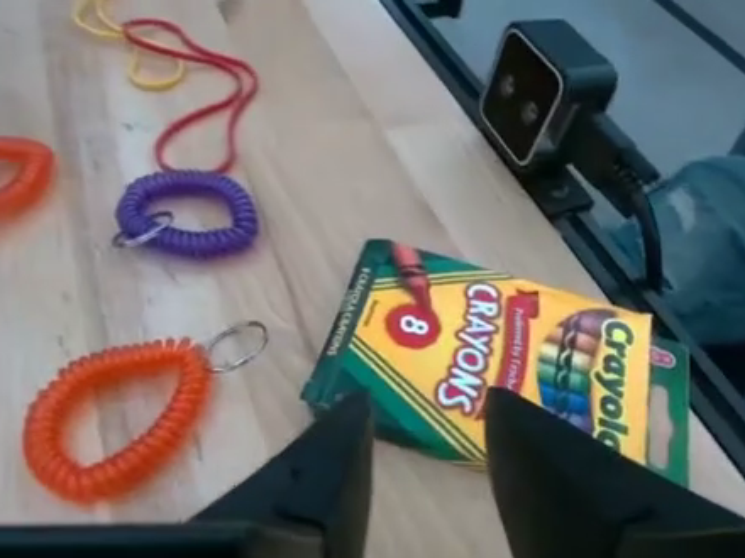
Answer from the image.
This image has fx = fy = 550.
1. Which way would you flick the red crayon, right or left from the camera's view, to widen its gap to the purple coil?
right
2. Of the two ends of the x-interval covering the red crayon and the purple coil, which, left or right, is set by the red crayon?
right
